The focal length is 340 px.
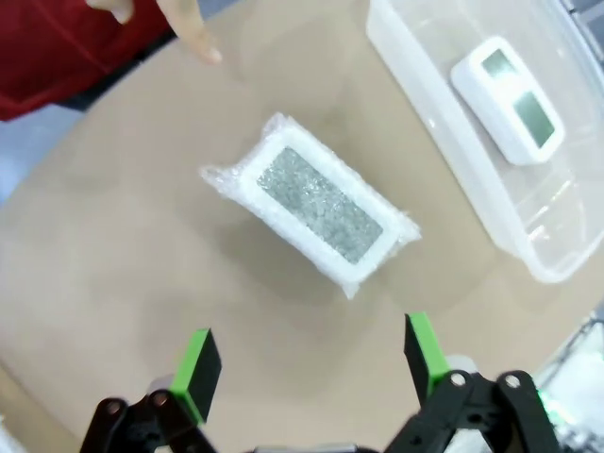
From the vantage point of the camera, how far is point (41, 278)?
0.315 meters

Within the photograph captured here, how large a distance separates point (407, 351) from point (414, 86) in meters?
0.250

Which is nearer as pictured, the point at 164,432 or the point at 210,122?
the point at 164,432

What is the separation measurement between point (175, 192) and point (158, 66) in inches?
5.37

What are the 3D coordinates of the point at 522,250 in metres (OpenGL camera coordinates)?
(0.187, -0.016, -0.253)

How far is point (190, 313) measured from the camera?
1.091 feet

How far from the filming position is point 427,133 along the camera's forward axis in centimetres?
33.1

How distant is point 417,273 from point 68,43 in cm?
48.1

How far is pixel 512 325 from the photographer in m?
0.365

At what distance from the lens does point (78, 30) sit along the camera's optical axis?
11.20 inches

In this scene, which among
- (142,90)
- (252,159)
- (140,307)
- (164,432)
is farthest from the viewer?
(140,307)

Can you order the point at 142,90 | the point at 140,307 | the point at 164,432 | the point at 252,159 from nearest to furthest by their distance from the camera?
the point at 164,432 < the point at 252,159 < the point at 142,90 < the point at 140,307

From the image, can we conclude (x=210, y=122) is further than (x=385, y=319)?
No

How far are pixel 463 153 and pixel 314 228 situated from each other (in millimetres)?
152

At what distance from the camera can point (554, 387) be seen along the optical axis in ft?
1.686

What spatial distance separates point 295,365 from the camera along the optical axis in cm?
34.7

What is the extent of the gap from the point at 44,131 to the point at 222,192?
142.6 cm

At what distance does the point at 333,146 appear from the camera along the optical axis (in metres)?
0.326

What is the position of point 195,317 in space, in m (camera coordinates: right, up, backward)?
(-0.111, -0.088, -0.333)

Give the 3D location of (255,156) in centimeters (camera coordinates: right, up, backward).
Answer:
(-3.9, 6.1, -26.9)

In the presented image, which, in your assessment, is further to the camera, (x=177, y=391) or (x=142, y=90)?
(x=142, y=90)

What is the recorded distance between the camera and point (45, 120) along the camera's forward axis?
1.137 m

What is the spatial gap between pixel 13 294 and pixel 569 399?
3.045ft
